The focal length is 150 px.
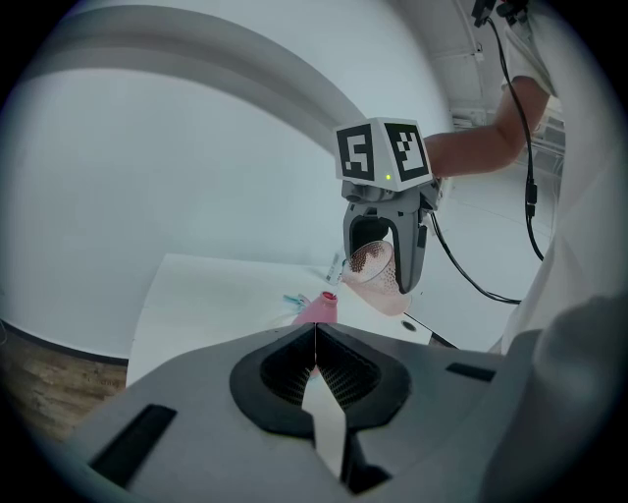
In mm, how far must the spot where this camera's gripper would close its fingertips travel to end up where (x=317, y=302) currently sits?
94

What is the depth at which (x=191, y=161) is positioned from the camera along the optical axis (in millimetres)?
351

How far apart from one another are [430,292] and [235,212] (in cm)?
258.2

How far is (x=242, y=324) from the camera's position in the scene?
0.269 m

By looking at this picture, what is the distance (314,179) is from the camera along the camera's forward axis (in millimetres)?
637

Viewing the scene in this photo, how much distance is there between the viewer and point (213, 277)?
1.227 feet

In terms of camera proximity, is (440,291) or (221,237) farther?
(440,291)

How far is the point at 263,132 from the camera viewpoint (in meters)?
0.442

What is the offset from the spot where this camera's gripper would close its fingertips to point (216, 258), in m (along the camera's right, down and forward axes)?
(-0.360, -0.027, 0.364)

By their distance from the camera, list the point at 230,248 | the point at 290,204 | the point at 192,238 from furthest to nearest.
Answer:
the point at 290,204, the point at 230,248, the point at 192,238

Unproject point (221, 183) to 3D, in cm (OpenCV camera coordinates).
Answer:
(-32.1, -23.5, 43.4)

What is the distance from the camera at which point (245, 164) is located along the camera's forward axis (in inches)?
17.99

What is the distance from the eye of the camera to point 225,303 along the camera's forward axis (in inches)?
12.01

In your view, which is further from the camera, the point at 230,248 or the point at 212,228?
the point at 230,248

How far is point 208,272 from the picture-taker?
0.383 meters

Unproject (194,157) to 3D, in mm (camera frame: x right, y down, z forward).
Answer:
(-385, -302, 351)

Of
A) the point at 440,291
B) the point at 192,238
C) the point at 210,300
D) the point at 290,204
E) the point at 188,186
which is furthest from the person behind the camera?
the point at 440,291

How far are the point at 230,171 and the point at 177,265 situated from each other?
0.350 m

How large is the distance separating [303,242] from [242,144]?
1.602 feet

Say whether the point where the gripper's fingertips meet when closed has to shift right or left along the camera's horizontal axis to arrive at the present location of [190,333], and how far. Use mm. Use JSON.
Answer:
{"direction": "left", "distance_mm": 225}

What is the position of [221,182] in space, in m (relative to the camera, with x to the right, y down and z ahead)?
(-0.320, -0.238, 0.433)

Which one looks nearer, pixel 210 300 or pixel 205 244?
pixel 210 300

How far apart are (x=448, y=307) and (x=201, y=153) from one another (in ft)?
9.597

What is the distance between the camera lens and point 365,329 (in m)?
0.390

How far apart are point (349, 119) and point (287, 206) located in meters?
0.496

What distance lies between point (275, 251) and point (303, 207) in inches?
9.41

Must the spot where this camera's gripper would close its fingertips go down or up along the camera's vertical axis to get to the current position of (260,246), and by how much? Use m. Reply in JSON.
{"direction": "up", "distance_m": 0.076}
